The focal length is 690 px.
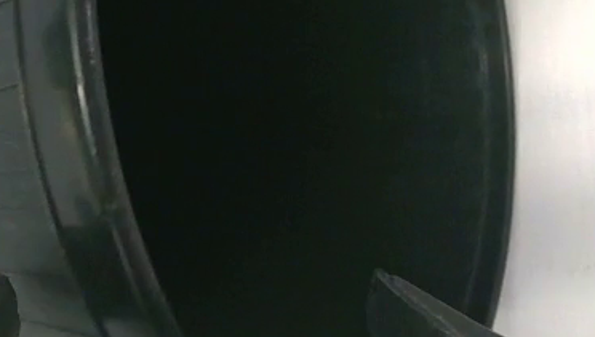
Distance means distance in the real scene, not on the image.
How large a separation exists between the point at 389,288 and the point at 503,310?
175 millimetres

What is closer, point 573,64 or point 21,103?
point 21,103

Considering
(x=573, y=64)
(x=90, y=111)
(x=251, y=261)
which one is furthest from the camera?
(x=573, y=64)

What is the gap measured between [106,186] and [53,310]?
4.7 centimetres

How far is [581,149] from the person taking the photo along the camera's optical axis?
0.297m

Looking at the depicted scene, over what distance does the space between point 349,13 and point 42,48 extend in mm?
192

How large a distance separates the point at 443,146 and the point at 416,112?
18 millimetres

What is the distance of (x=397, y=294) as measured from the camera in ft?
0.433

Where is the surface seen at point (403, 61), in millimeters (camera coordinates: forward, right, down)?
(297, 42, -44)

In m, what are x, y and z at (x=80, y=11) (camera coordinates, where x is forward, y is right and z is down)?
(0.115, -0.037, -0.027)

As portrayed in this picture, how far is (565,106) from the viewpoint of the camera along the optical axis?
0.303 metres

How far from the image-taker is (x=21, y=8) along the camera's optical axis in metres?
0.119

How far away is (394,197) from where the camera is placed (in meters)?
0.287

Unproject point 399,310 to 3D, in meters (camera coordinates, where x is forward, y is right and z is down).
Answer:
(0.130, 0.018, 0.026)

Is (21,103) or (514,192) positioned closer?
(21,103)

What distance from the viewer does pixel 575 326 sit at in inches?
11.12

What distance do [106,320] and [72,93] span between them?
43mm

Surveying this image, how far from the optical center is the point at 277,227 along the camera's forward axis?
280mm

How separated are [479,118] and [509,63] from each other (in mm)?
25

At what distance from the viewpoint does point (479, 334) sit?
11.0 cm

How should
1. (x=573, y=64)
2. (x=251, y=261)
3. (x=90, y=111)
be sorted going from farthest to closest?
1. (x=573, y=64)
2. (x=251, y=261)
3. (x=90, y=111)

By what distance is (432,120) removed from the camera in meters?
0.293

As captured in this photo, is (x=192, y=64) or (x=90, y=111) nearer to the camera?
(x=90, y=111)
